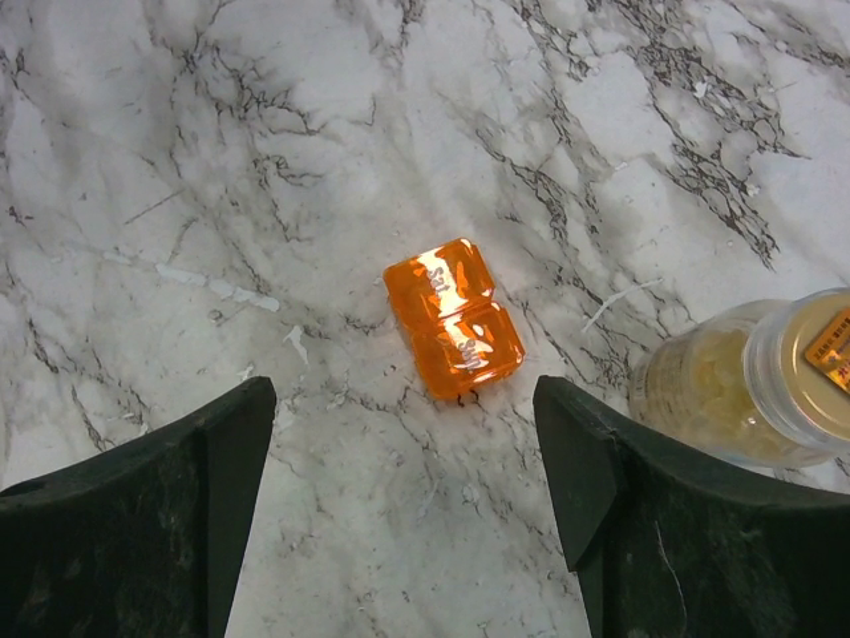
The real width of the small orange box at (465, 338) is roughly 3.5 centimetres.
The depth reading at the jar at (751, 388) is 13.6 centimetres.
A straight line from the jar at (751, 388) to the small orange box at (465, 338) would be 9.6 centimetres long.
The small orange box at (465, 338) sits 20.0 centimetres from the camera.
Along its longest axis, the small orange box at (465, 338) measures 5.6 centimetres.
